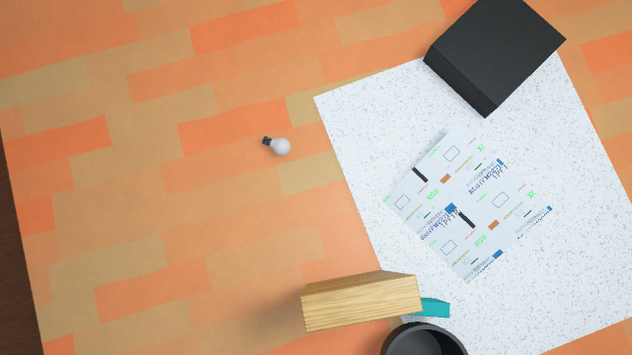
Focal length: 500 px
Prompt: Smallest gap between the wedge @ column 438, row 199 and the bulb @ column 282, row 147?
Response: about 137 millimeters

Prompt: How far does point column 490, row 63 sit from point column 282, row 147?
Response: about 286 millimeters

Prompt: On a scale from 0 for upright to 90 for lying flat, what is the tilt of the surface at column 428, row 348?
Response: about 90°

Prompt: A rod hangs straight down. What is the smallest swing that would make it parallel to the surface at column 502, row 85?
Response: about 90°

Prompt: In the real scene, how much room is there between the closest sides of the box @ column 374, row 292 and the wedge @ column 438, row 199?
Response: about 66 millimeters

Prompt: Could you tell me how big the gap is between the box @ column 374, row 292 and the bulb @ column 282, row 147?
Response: about 169 millimeters

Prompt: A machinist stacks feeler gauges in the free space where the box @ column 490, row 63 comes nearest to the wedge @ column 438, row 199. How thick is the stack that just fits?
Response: about 47 millimeters

